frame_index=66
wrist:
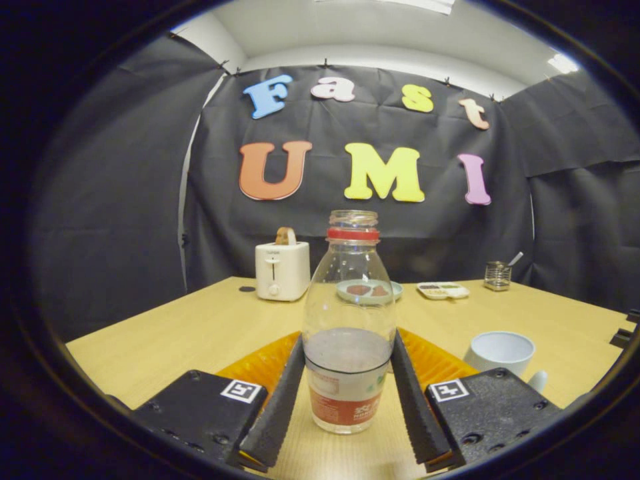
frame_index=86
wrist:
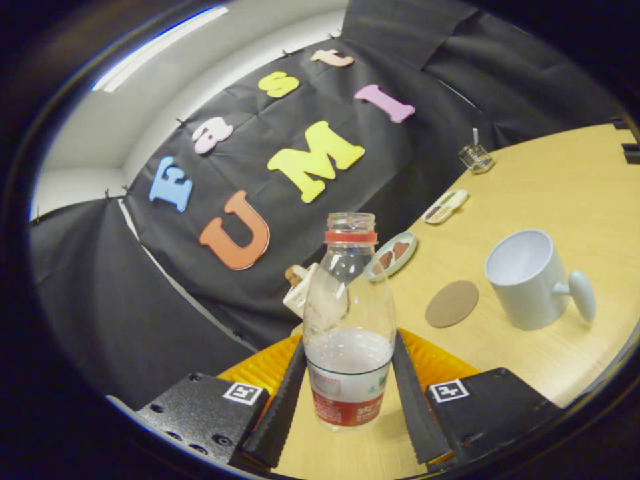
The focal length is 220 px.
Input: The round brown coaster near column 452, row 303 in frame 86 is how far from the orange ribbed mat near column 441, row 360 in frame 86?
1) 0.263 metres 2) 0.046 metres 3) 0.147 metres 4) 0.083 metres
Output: 1
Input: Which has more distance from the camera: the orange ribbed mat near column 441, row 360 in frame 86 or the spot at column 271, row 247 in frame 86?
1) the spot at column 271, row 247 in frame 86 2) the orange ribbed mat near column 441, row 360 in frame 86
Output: 1
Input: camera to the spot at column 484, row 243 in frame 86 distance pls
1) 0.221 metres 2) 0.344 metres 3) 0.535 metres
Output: 2
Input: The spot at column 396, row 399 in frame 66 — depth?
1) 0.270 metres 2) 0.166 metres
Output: 2
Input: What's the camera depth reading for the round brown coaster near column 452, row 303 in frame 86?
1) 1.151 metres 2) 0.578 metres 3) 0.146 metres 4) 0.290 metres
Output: 4
